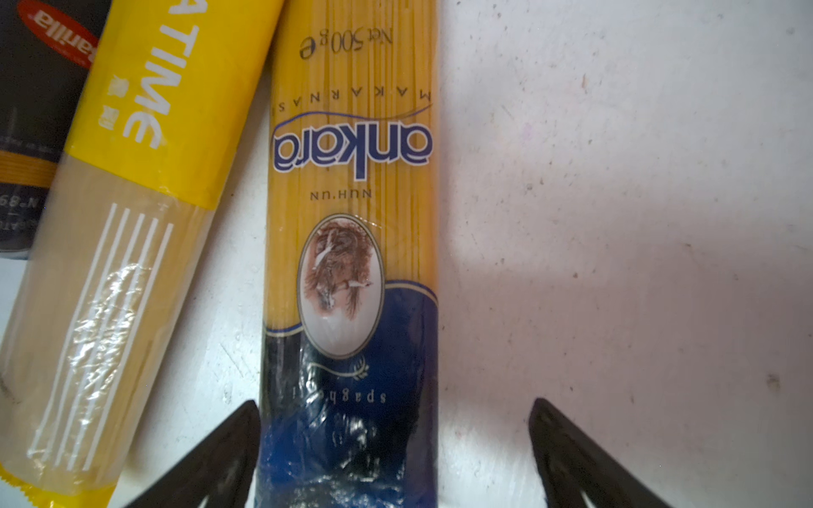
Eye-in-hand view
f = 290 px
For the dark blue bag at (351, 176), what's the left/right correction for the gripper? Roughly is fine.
0.02 meters left
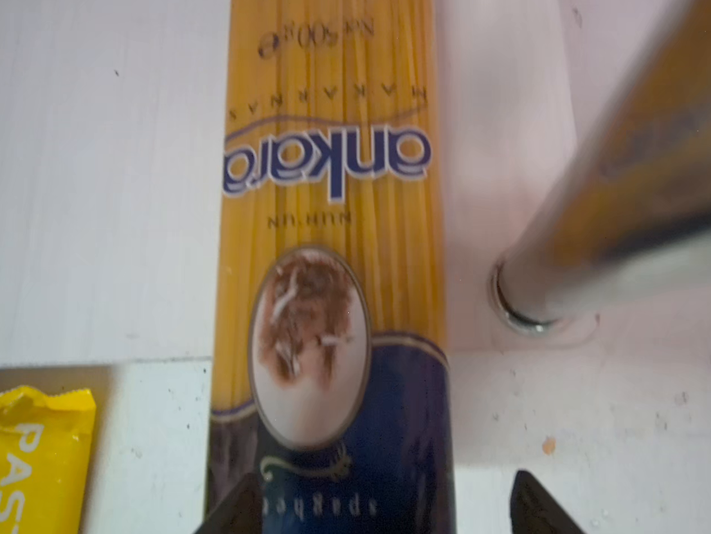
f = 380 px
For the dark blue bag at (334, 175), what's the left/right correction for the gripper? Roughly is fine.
0.02 meters left
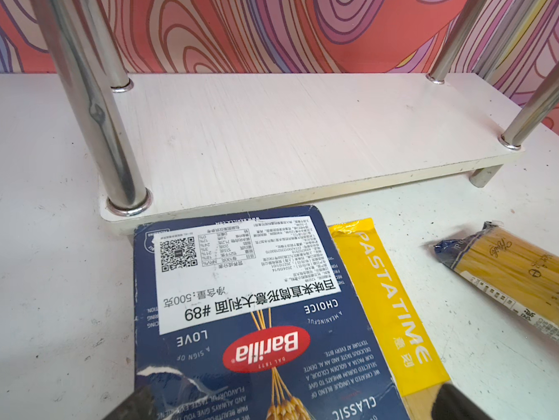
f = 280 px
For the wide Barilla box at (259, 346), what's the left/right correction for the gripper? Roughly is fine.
0.02 meters left
